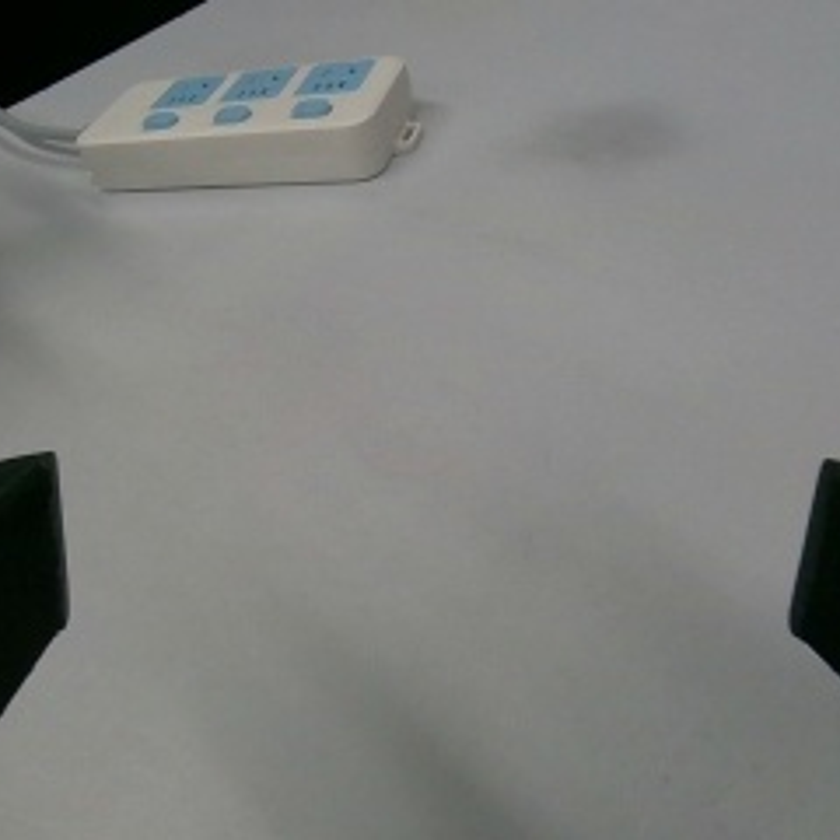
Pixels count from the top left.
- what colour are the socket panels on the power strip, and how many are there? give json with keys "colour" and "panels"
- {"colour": "blue", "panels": 3}
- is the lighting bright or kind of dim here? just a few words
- kind of dim, with soft shadows
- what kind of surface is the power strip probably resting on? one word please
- table
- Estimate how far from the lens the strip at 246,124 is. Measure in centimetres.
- 34.5cm
